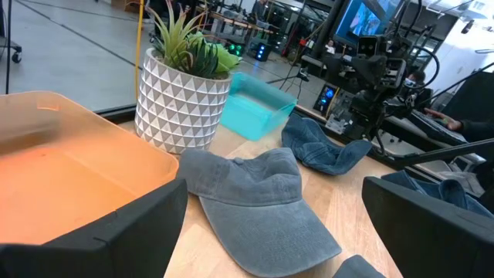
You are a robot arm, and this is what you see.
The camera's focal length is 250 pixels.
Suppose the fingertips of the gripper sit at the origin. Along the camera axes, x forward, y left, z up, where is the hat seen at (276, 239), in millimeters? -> (150, -19, -83)
